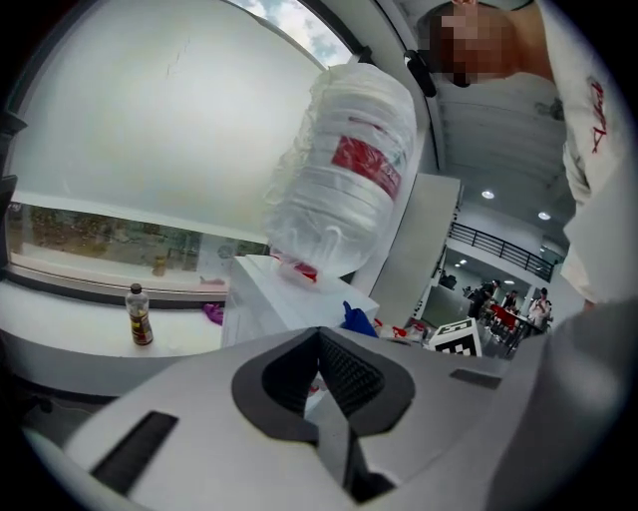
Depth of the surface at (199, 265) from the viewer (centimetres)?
~91.3 centimetres
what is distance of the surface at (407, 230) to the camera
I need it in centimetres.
~122.8 centimetres
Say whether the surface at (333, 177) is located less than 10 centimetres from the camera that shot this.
no
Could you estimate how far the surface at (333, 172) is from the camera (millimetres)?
~210 millimetres
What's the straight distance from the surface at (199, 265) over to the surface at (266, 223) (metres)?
~1.027 metres
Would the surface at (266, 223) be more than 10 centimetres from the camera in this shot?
yes
